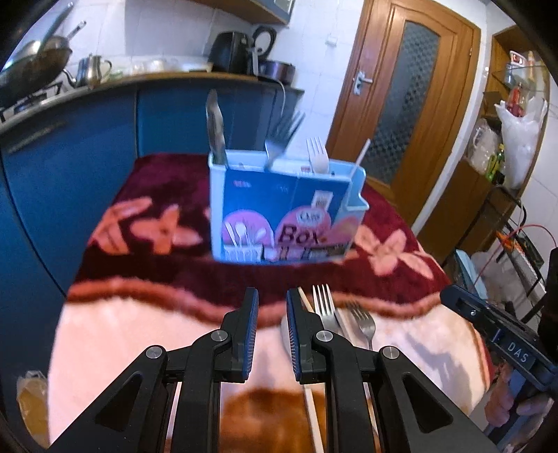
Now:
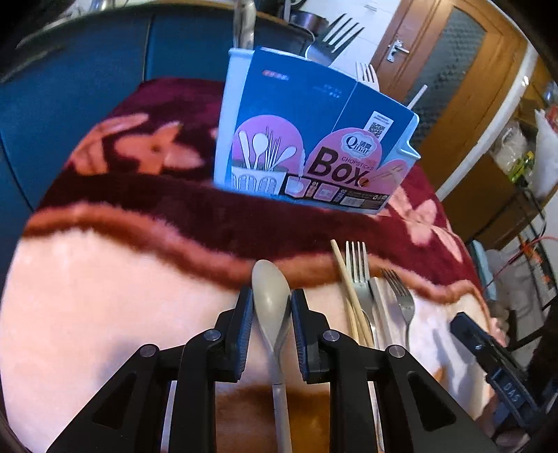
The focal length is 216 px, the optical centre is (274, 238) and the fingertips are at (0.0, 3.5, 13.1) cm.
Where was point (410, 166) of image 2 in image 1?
[361, 216]
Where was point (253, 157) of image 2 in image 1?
[237, 239]
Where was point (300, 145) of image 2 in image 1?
[268, 226]
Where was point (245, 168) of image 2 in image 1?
[234, 246]
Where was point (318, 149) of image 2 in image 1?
[281, 226]
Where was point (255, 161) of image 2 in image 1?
[239, 241]
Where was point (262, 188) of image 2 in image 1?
[248, 257]
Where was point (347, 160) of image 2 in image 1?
[304, 229]
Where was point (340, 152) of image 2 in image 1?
[298, 225]
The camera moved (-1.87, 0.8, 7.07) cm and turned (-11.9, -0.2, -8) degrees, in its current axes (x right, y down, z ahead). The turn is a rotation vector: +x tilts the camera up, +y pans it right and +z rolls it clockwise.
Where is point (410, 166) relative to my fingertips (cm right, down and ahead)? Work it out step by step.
Same point in image 1: (361, 216)
Lens distortion: too large to triangulate
Depth by eye ≈ 17.1 cm
Right of the camera ≈ 13.3 cm
Down from the camera ≈ -7.1 cm
Offset = (right, down, depth) - fingertips = (13.3, -7.1, 17.1) - (0.0, 3.5, 13.1) = (13.3, -10.6, 4.0) cm
Between the fingers? no
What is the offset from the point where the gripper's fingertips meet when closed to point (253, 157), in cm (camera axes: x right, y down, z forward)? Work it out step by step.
Same point in image 1: (237, 239)
Lens distortion: too large to triangulate
Depth by eye ≈ 14.9 cm
Right of the camera ≈ -1.5 cm
Down from the camera ≈ -5.9 cm
Offset = (right, down, depth) - fingertips = (-1.5, -5.9, 14.9) - (0.0, 3.5, 13.1) = (-1.5, -9.4, 1.8) cm
Between the fingers? no
